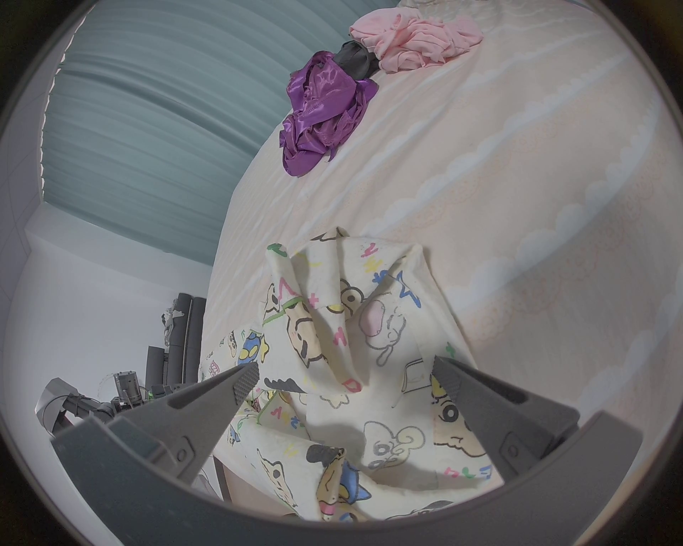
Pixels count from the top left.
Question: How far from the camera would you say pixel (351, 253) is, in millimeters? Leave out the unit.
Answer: 118

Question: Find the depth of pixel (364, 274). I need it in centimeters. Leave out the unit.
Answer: 11.0

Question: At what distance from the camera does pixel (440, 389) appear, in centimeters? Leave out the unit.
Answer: 8.0

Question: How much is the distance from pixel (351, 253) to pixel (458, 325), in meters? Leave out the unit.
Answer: 0.075

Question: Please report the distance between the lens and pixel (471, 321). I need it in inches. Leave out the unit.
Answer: 3.2

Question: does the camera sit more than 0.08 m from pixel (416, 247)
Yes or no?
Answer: yes

